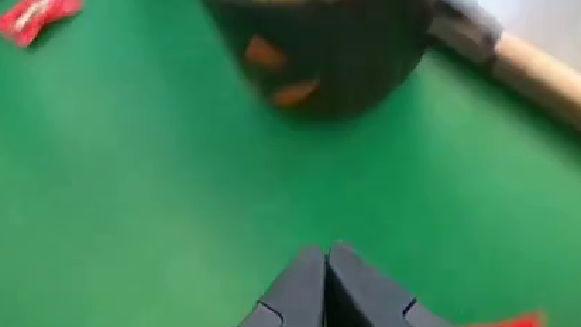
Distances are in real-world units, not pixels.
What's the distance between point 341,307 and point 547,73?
approx. 31.3 cm
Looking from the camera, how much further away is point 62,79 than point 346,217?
approx. 13.3 cm
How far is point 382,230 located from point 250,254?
approx. 9.2 cm
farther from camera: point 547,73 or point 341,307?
point 547,73
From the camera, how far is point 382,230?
approx. 30.8 cm
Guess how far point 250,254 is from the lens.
approx. 31.5 cm
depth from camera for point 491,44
approx. 34.8 cm
